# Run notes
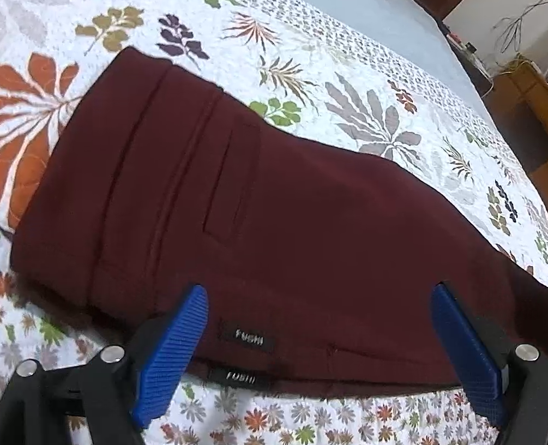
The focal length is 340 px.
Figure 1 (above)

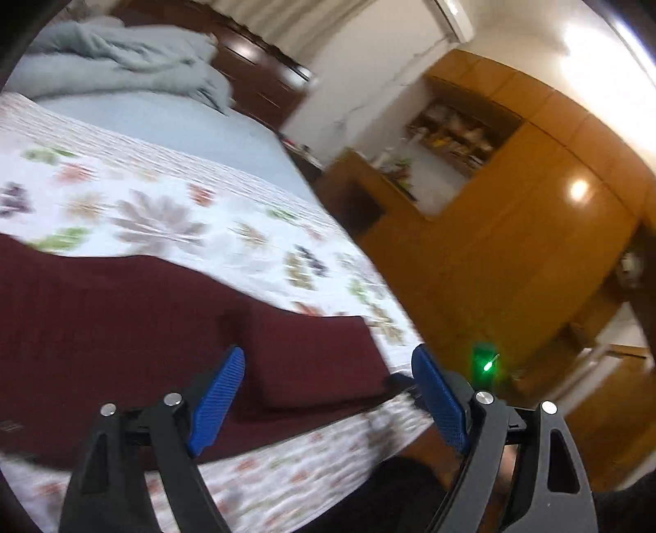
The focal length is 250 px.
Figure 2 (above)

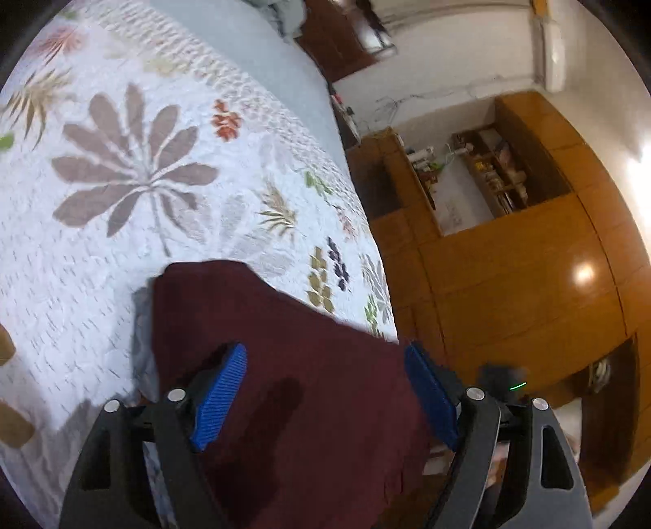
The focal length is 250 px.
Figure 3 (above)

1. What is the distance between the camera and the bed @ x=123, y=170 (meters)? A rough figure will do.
0.12 metres
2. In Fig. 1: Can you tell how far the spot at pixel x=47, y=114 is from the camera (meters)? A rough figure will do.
0.18 metres
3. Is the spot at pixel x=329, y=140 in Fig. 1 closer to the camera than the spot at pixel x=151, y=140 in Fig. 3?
nope
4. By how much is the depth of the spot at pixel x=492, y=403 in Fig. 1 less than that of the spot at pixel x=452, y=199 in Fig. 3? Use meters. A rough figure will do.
2.01 metres
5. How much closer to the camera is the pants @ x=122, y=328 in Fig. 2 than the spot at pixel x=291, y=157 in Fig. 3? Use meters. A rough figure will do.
0.21 metres
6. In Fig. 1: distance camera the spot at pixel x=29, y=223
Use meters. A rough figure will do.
0.13 metres
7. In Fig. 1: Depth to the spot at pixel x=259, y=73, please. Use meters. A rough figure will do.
0.36 metres
